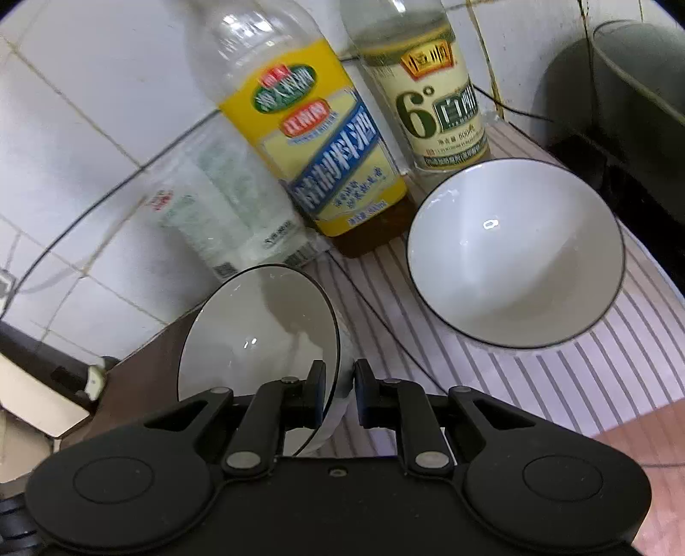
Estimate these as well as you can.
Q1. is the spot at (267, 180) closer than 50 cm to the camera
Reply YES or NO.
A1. YES.

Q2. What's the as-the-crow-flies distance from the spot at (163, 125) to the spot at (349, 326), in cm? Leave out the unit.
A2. 21.3

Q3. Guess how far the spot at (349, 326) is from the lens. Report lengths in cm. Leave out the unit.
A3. 23.1

